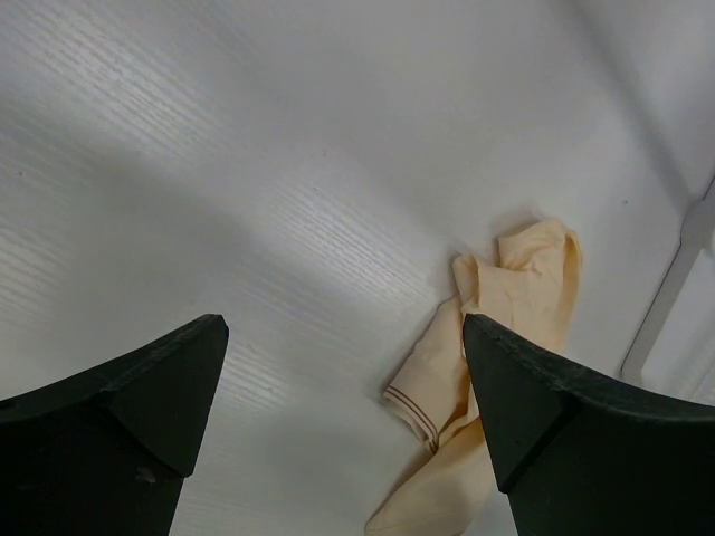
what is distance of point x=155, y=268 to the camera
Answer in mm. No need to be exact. 221 millimeters.
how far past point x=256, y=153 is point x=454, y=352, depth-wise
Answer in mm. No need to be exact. 93 millimeters.
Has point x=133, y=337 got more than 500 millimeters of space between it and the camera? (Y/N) N.
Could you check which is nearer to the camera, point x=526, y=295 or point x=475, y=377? Point x=475, y=377.
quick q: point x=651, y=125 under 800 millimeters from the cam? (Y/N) Y.
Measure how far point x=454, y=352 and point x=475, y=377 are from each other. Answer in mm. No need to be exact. 189 millimeters.
